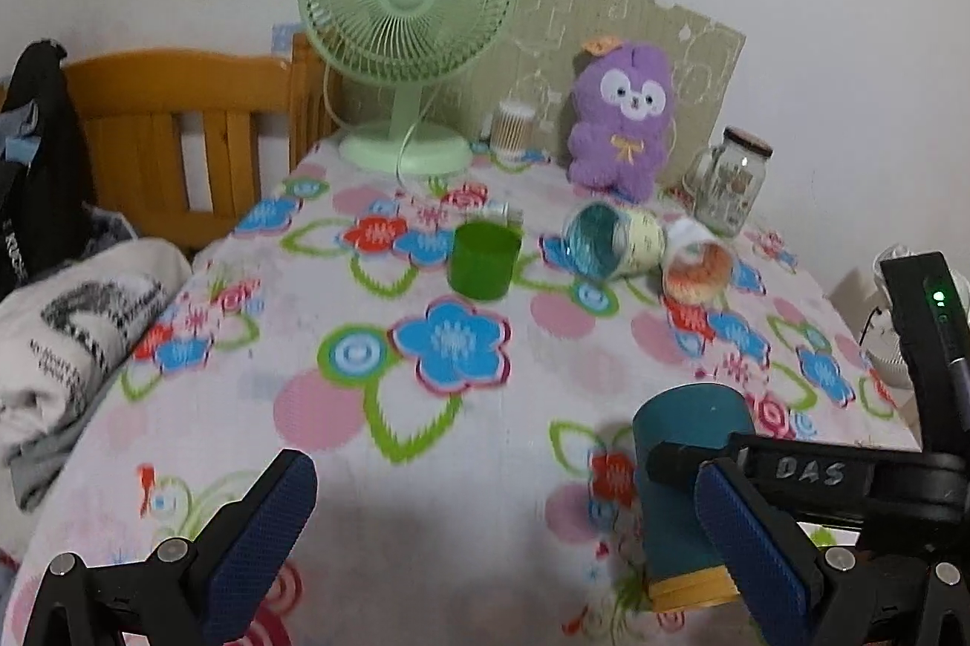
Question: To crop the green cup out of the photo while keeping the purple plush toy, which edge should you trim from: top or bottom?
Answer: bottom

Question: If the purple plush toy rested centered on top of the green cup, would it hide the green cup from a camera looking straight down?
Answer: yes

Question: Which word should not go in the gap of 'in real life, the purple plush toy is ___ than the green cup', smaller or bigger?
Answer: smaller

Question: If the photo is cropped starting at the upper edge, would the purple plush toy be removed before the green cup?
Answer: yes

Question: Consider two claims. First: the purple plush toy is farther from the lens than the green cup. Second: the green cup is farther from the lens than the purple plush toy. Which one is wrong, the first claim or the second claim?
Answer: the second claim

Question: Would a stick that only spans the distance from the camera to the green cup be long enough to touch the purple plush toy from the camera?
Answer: no

